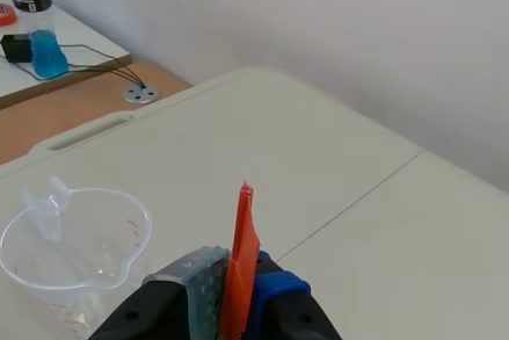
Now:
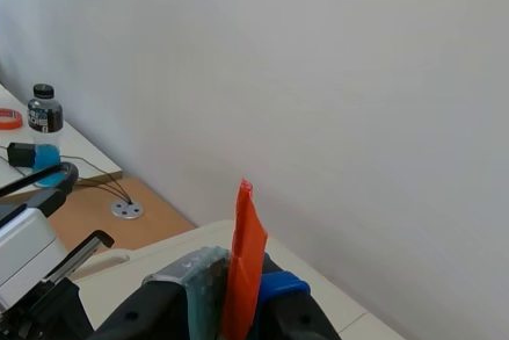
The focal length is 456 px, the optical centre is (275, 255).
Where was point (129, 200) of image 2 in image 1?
[141, 83]
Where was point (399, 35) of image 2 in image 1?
out of view
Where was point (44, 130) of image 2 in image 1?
[32, 9]
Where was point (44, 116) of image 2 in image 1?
out of view
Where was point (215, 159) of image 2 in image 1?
[226, 13]
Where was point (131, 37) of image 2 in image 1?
out of view
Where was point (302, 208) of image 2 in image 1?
[334, 50]
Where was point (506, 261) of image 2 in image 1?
out of view
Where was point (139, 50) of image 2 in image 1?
out of view
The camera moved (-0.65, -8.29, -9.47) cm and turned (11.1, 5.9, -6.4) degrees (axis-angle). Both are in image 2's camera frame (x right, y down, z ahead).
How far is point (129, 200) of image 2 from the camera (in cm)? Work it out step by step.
Match in image 1: (141, 83)
Lens distortion: small
Without the rotation = (141, 83) rotated by (-11.1, -5.9, 6.4) degrees = (112, 158)
Shift in y = 158 - 200 = -42 px
Pixels from centre = 158 - 255 = -97 px
Depth = (focal length × move down - pixels from centre × move ahead) / shift = (456 × (-8.29) - (-97) × (-9.47)) / (-42) = (-3780.24 - 918.59) / (-42) = -4698.83 / (-42) = 111.9 cm
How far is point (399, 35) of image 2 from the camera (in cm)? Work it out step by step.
Match in image 1: out of view, so can't triangulate
Depth ≈ 63.5 cm
